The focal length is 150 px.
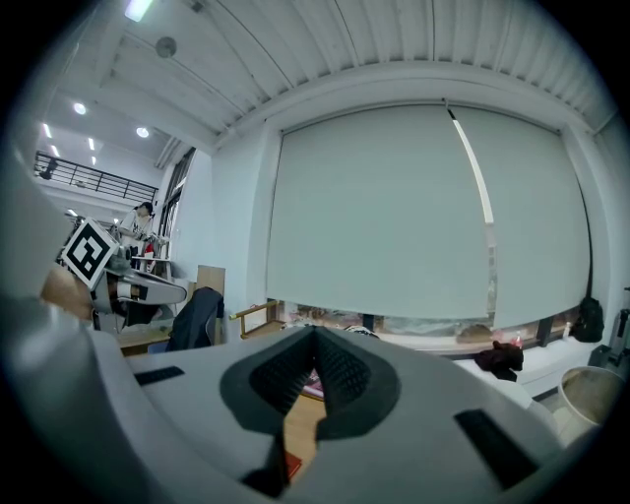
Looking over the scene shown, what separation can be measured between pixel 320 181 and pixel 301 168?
0.869 feet

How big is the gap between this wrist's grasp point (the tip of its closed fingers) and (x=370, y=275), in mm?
908

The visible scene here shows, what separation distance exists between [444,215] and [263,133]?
1.803 m

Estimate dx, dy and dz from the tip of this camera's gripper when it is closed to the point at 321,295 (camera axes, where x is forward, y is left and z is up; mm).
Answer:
(958, -31, -263)

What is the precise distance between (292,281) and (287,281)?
4.9 cm

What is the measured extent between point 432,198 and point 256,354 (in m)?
1.160

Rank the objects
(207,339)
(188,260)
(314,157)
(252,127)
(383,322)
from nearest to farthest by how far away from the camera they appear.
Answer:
1. (207,339)
2. (383,322)
3. (314,157)
4. (252,127)
5. (188,260)

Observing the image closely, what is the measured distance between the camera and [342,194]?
1067mm

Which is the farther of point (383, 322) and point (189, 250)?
point (189, 250)

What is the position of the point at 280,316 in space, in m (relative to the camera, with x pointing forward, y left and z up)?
(1.413, 0.387, -0.647)

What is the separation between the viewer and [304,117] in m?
1.244

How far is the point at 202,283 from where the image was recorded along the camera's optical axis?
1.394 meters

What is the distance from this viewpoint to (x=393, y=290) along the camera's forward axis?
34.24 inches

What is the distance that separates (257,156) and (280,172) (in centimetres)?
28.0

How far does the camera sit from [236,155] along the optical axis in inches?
55.51

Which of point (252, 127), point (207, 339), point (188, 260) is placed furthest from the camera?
point (188, 260)

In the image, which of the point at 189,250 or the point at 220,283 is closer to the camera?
the point at 220,283

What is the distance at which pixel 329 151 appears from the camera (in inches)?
45.10

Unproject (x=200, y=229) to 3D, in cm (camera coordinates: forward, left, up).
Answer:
(156.4, 148.4, 29.2)

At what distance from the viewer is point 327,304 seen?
1039mm

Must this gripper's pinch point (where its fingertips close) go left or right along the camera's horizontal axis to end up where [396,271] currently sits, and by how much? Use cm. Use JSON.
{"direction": "right", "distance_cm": 50.3}

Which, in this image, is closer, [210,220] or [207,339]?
[207,339]

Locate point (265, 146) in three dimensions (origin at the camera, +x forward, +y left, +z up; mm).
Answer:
(1226, 520, 1054)

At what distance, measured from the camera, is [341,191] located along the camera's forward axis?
1071mm

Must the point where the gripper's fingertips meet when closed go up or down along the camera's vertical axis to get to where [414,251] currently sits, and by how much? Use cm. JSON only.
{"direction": "up", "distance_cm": 6.2}

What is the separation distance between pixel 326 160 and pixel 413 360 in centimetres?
138.0

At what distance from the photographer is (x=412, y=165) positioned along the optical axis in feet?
2.835
